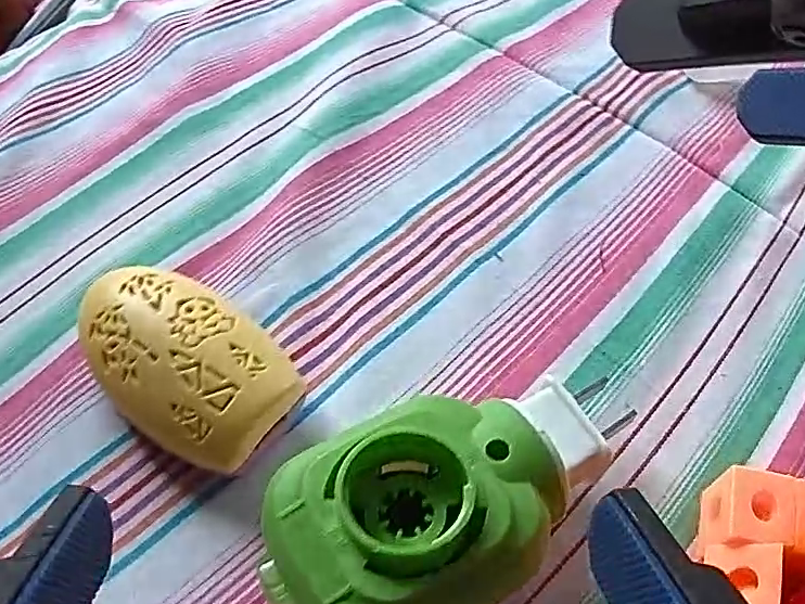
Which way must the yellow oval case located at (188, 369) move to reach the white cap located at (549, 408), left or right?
Right.
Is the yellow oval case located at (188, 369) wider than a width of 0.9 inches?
Yes.
